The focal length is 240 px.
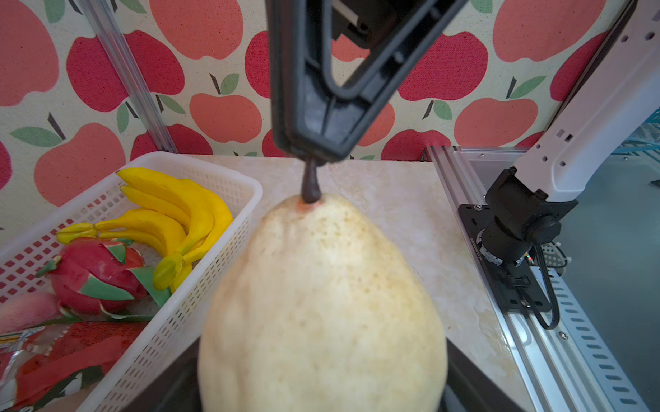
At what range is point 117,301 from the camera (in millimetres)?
308

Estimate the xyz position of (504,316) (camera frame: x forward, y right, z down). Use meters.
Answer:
(0.362, 0.254, 0.151)

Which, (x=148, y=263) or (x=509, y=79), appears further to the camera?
(x=509, y=79)

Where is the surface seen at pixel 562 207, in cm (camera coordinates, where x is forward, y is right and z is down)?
(31.4, 29.5, 0.1)

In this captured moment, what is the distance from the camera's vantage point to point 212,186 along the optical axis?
42.6 centimetres

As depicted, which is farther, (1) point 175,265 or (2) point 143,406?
(1) point 175,265

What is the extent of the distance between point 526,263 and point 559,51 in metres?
0.42

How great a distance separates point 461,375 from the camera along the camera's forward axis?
7.3 cm

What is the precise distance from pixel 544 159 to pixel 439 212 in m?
0.21

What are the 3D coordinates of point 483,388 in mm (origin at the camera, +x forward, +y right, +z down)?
(67, 41, 46)

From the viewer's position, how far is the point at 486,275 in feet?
1.33

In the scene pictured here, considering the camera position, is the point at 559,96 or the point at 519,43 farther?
the point at 559,96

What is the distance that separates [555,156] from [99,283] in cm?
57.3

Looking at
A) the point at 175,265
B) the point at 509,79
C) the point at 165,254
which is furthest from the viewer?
the point at 509,79

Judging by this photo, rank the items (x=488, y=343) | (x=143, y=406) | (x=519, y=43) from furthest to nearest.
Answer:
(x=519, y=43) → (x=488, y=343) → (x=143, y=406)

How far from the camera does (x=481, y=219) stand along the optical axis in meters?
0.47

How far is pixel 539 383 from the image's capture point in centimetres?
31.0

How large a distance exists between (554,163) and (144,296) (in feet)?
1.83

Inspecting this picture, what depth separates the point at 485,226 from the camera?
46.3 centimetres

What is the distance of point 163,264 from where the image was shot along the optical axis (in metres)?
0.29

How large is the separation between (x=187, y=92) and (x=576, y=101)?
72.0 cm

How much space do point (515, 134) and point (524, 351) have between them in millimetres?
503

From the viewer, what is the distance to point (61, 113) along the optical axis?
1.412 ft
